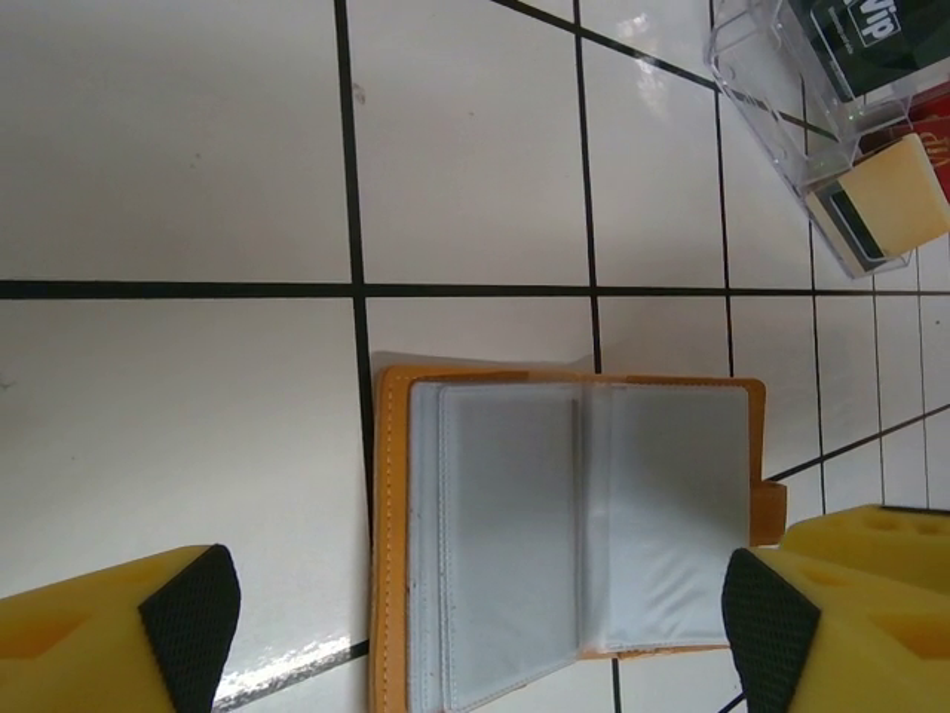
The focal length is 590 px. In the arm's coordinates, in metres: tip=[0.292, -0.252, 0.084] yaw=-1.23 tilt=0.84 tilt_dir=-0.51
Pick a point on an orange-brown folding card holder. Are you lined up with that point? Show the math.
Orange-brown folding card holder: at (561, 519)
Spot straight below the gripper: (293, 503)
Offset right in the image: about 0.089 m
Offset up in the image: about -0.013 m
Image right, in the arm's axes = (cos(yaw), sin(yaw)) = (cos(-1.23), sin(-1.23)) = (0.334, -0.942)
Image up, in the arm's axes = (-sin(yaw), cos(yaw)) = (0.942, 0.334)
Move = offset right * image right + offset up * image up = 0.089 * (0.334, -0.942) + (-0.013) * (0.942, 0.334) = (0.017, -0.088) m
Target = tip + move = (0.292, -0.252) + (0.017, -0.088) = (0.309, -0.340) m
Length of the move = sqrt(0.017^2 + (-0.088)^2) = 0.090 m
Lined up (within 0.02 m)? 0.090 >= 0.02, so no
